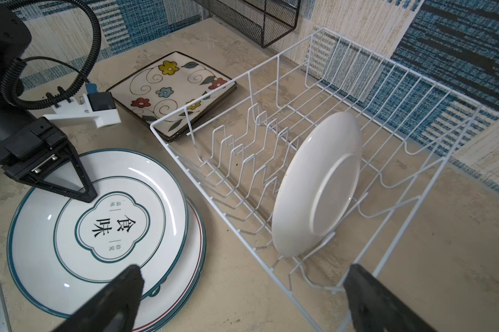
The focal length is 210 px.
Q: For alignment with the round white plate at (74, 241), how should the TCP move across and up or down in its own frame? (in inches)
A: left: 9.4, down: 5.7
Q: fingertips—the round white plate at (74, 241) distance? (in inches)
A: 12.7
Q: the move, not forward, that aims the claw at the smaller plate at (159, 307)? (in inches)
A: left: 4.3, down: 7.7
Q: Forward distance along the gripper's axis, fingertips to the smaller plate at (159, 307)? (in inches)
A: 4.0
